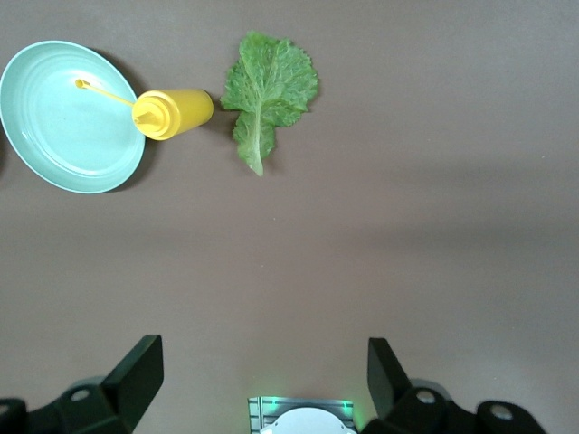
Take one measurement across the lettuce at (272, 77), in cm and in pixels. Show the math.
True span ~ 13.6 cm
Edges: (232, 135), (295, 46)
Apparent span = sqrt((295 - 232)**2 + (135 - 46)**2) = 109 px
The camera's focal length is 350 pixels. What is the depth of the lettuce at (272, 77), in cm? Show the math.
Depth = focal length * true span / apparent span = 350 * 13.6 / 109 = 43.7 cm
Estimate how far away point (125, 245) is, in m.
0.558
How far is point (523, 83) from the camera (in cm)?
44.0
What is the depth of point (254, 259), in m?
0.553
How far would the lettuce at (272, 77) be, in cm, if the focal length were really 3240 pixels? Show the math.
Depth = focal length * true span / apparent span = 3240 * 13.6 / 109 = 404.3 cm
